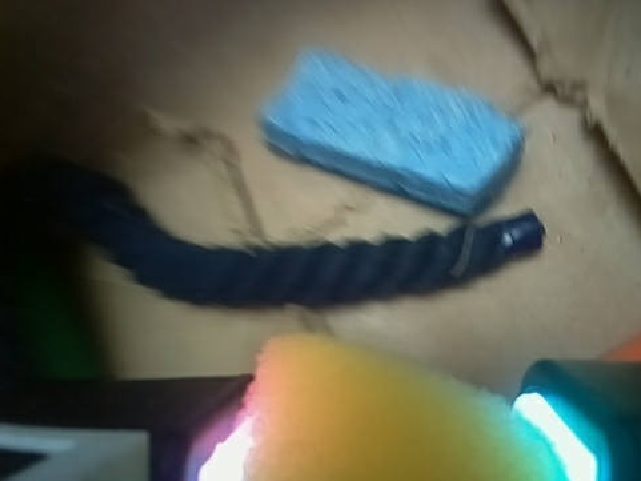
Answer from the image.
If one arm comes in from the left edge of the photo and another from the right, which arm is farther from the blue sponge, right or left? left
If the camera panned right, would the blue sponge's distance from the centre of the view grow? no
